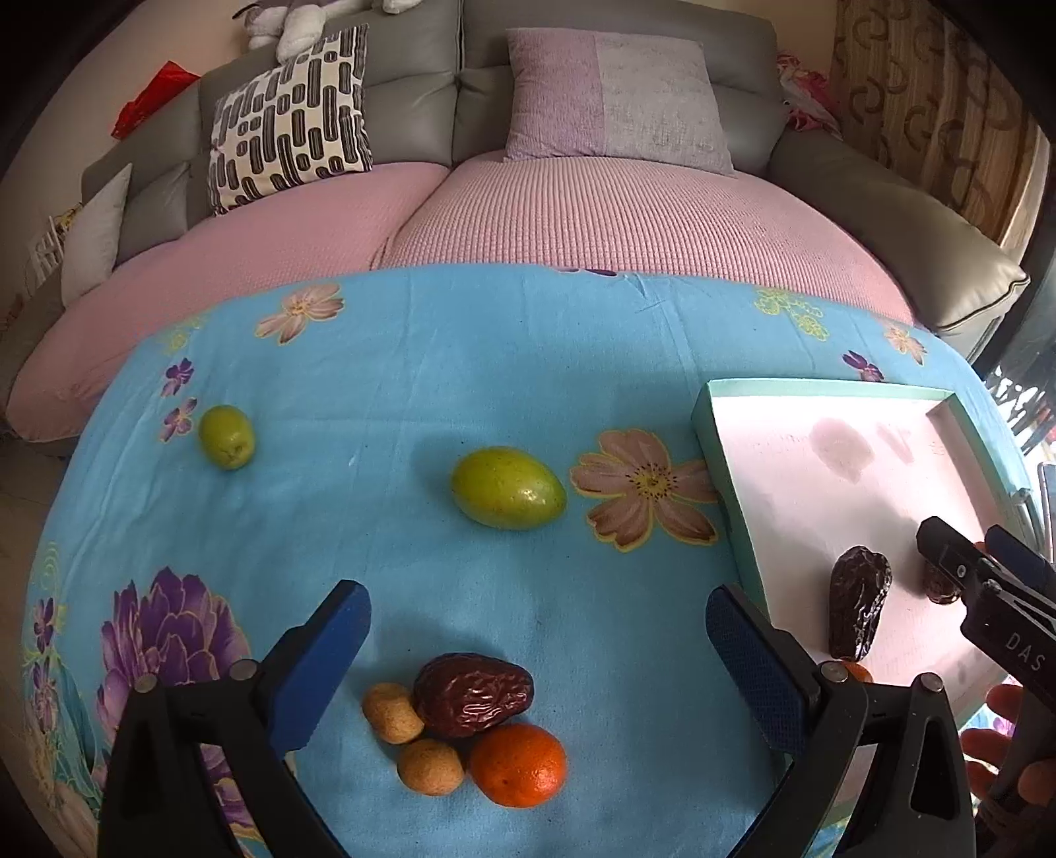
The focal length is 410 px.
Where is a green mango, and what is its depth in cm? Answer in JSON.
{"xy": [509, 487], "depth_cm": 17.4}
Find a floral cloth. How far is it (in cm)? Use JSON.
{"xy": [462, 370], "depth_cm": 25.0}
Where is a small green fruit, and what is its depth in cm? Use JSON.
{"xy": [226, 436], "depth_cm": 19.8}
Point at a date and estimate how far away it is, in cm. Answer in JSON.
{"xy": [474, 693], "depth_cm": 12.7}
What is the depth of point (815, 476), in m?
0.203
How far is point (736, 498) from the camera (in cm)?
16.5
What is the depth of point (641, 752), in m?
0.133
